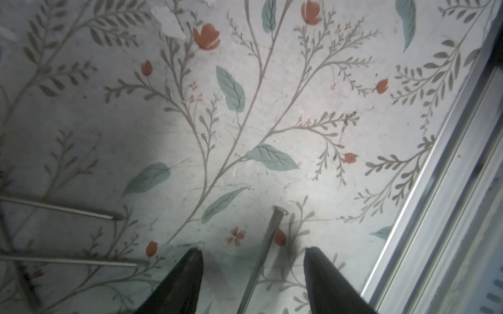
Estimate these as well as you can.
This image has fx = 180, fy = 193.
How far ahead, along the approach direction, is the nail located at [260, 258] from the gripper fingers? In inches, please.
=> 0.2 inches
